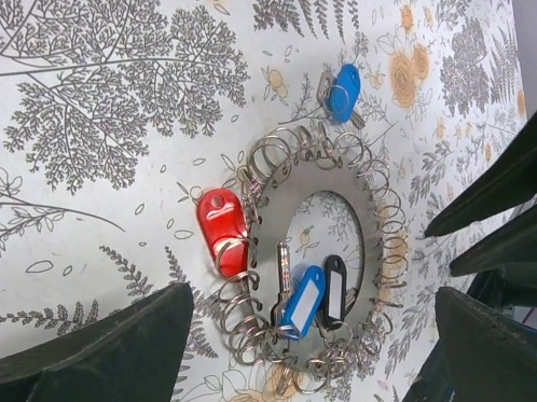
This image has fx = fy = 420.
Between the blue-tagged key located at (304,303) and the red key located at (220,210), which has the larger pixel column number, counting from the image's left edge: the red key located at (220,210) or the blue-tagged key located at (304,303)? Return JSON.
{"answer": "the blue-tagged key"}

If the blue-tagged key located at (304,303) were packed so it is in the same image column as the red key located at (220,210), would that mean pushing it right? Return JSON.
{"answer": "no"}

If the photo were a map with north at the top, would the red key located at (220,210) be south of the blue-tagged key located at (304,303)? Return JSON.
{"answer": "no"}

